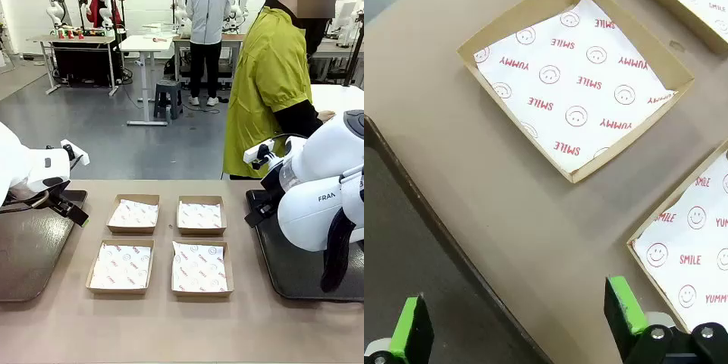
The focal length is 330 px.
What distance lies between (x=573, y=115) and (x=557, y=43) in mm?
70

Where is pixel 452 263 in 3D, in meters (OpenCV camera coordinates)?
(-0.071, 0.063, 0.239)

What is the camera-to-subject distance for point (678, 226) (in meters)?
0.24

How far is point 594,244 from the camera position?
0.24 meters

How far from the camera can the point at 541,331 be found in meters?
0.23

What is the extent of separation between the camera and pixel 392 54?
0.28 meters

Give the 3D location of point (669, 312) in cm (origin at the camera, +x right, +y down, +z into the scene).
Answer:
(10.0, 10.0, 23.2)

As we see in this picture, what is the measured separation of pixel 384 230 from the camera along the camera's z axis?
0.24 metres

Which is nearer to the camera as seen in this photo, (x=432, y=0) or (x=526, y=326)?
(x=526, y=326)

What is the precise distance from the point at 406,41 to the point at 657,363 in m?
0.32

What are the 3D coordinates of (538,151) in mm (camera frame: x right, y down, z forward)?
(-5, -24, 255)

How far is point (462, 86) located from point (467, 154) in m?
0.06

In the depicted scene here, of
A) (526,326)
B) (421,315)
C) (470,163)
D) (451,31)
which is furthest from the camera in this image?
(451,31)

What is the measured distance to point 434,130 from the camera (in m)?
0.26

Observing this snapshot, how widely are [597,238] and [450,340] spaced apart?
140mm

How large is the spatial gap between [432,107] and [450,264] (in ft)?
0.43

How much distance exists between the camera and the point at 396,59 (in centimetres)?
27.4

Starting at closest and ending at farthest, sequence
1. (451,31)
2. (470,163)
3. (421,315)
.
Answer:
(421,315)
(470,163)
(451,31)

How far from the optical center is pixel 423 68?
10.69 inches

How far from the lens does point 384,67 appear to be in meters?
0.27

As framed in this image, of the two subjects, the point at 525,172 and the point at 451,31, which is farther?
the point at 451,31

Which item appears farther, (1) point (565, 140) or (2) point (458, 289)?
(1) point (565, 140)

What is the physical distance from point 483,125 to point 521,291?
0.13 meters
